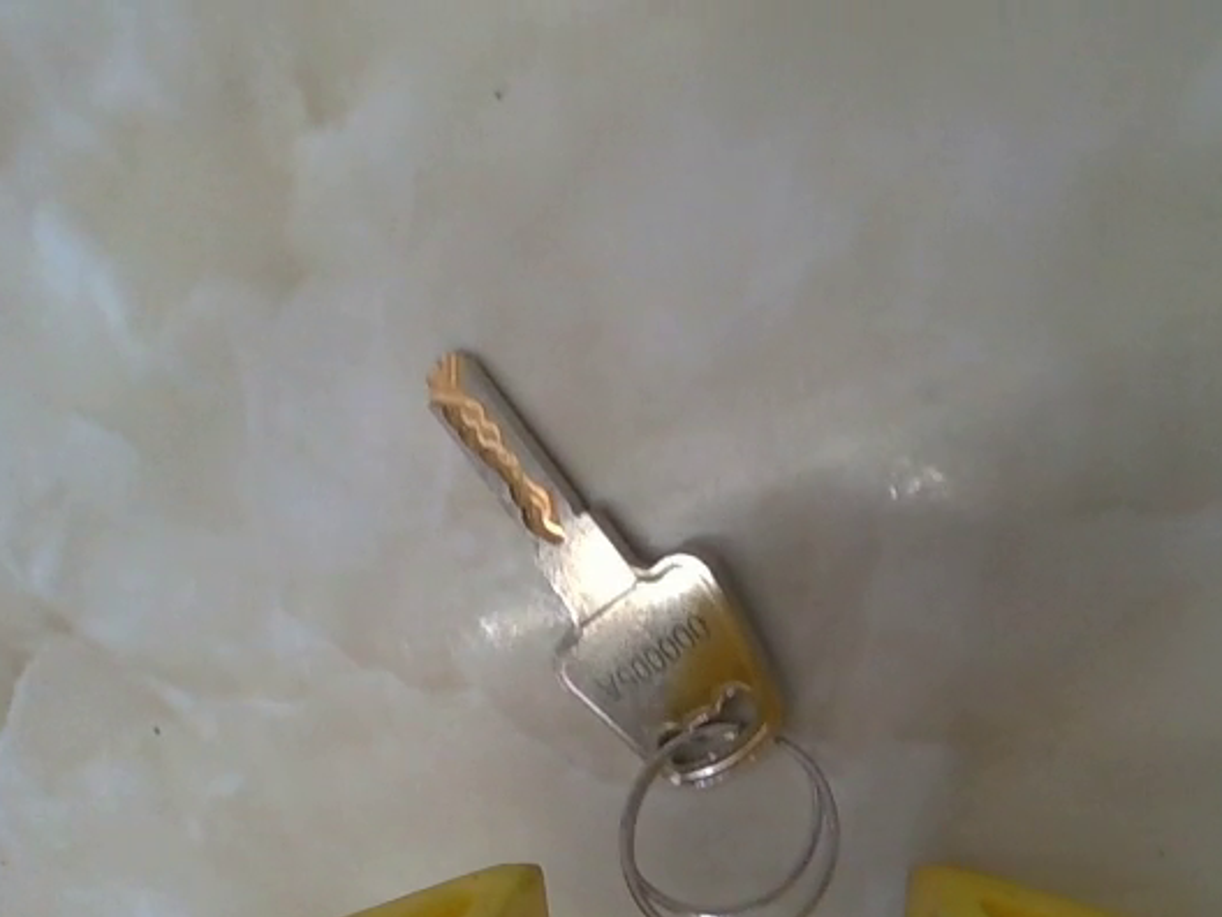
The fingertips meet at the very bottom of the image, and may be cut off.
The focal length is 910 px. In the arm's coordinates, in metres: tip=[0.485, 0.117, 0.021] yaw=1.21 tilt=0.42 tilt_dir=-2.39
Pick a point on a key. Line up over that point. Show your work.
Key: at (660, 654)
Spot straight below the gripper: (755, 862)
Error right in the image ≈ -0.011 m
Error up in the image ≈ 0.024 m
Image right, in the arm's axes = (cos(yaw), sin(yaw)) = (cos(1.21), sin(1.21)) = (0.353, 0.936)
Image up, in the arm's axes = (-sin(yaw), cos(yaw)) = (-0.936, 0.353)
Move = error right × image right + error up × image up = -0.011 × (0.353, 0.936) + 0.024 × (-0.936, 0.353) = (-0.026, -0.002) m
New position = tip + move = (0.485, 0.117) + (-0.026, -0.002) = (0.459, 0.115) m
Length of the move = √((-0.026)² + (-0.002)²) = 0.026 m
Lined up already (within 0.02 m)? 0.026 ≥ 0.02, so no
